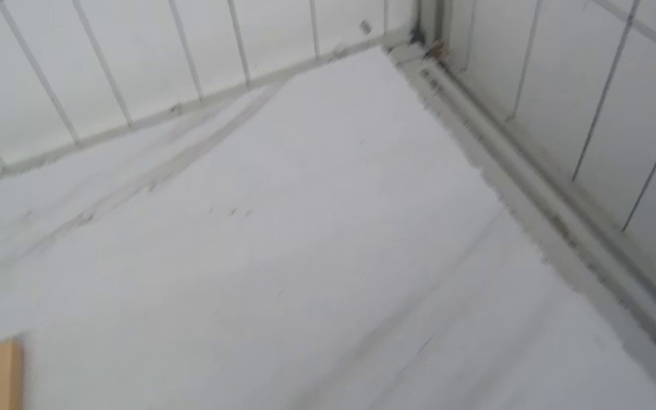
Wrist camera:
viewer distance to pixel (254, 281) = 34.8 centimeters
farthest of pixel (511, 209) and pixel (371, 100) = Pixel (371, 100)
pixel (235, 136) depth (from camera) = 44.4 centimeters
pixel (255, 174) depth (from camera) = 41.3 centimeters
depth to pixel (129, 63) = 44.7 centimeters
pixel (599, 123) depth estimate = 39.5 centimeters
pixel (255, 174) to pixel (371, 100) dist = 12.2 centimeters
